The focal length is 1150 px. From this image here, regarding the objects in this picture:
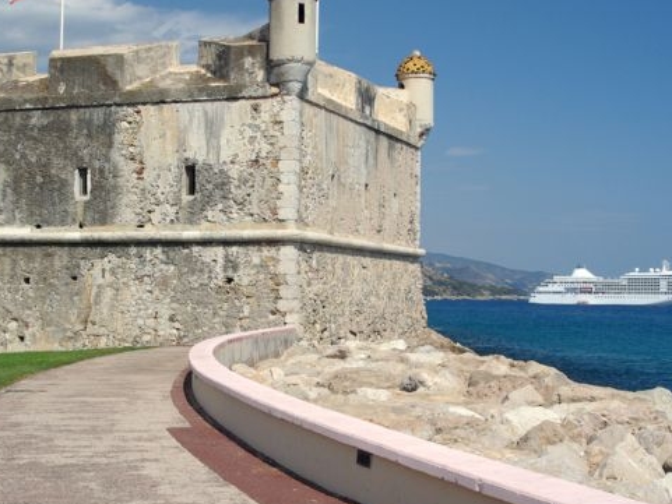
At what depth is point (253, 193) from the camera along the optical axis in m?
21.7

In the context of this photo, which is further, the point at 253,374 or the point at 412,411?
the point at 253,374

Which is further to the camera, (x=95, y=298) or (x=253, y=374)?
(x=95, y=298)

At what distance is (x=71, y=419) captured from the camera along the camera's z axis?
1091 centimetres

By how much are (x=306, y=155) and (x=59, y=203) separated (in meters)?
5.24

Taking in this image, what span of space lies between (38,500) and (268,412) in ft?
6.70

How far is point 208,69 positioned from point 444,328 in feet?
186

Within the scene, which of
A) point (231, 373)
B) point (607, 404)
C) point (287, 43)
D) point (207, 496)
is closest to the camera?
point (207, 496)

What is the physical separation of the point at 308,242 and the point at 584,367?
2603cm

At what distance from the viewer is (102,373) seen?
15.4 m

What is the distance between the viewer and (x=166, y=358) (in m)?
18.1

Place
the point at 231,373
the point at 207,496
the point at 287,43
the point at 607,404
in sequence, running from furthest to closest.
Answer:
the point at 287,43 → the point at 607,404 → the point at 231,373 → the point at 207,496

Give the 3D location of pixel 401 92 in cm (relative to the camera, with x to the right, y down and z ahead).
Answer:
(166, -403, 2908)

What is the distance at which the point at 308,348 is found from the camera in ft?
67.3

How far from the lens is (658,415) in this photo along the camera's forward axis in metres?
14.3

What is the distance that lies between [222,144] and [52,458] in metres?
13.6

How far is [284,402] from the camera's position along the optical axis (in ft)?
28.9

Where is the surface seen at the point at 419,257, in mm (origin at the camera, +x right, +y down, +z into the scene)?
(2239, 149, 30758)

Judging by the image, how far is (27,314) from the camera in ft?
76.4

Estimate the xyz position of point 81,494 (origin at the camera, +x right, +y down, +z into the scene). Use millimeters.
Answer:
(-1655, 1582, 7499)

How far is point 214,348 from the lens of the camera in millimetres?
14226

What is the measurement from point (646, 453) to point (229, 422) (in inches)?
144

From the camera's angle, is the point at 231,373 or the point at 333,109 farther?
the point at 333,109
